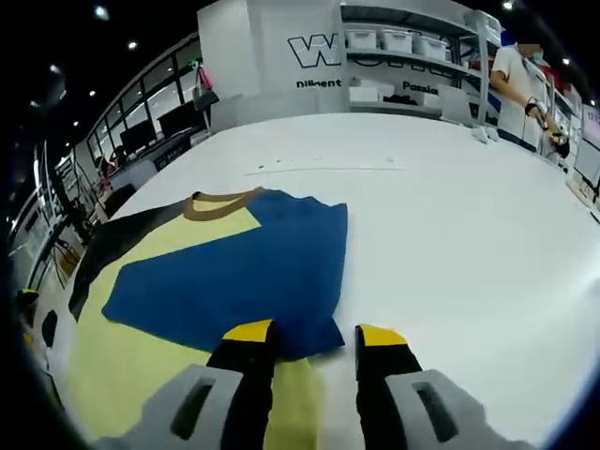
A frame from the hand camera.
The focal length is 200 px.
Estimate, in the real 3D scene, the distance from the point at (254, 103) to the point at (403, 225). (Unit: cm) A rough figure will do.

Roughly 101 centimeters.

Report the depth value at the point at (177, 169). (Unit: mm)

479 millimeters from the camera.

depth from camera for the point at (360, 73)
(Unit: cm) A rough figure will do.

Approximately 170 centimeters.

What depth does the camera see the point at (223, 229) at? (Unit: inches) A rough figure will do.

Close to 8 inches.

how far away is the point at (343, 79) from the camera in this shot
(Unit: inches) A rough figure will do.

Looks like 54 inches.

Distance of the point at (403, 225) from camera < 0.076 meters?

no

